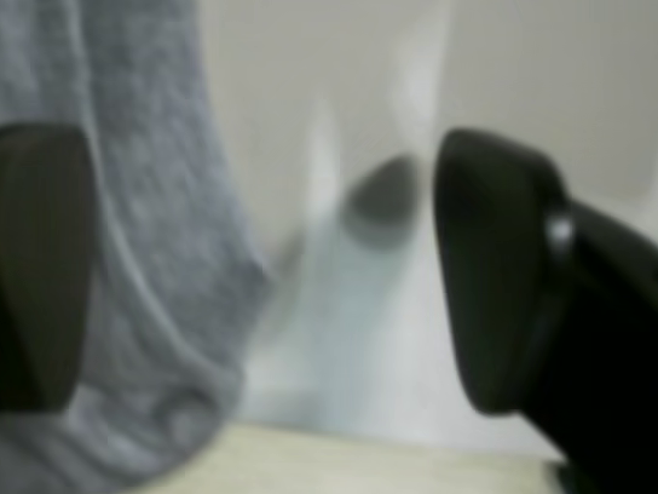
Question: what is distance of the spot at pixel (x=205, y=104) to the camera
No need to be exact.
Answer: Its depth is about 12 centimetres.

Question: Judging from the image, how far is the spot at pixel (x=217, y=80) from the spot at pixel (x=19, y=114)? No need to be exact.
Answer: It's about 4 centimetres.

Question: What's the z-distance of the spot at pixel (x=547, y=61) from the camera? No need to be exact.
Answer: The spot at pixel (x=547, y=61) sits about 12 centimetres away.

Question: What depth would a depth sensor at the camera report for the spot at pixel (x=186, y=15)? No need to be exact.
Answer: Estimated at 11 centimetres.

Question: From the camera, how far is the spot at pixel (x=345, y=420)? No need to be exact.
Answer: Depth: 15 centimetres.

Question: What depth would a depth sensor at the camera report for the spot at pixel (x=19, y=114)? No need to be exact.
Answer: 12 centimetres, roughly.

Question: Along the viewing direction, how far away is the spot at pixel (x=271, y=382)? No need to be exact.
Answer: Depth: 14 centimetres.

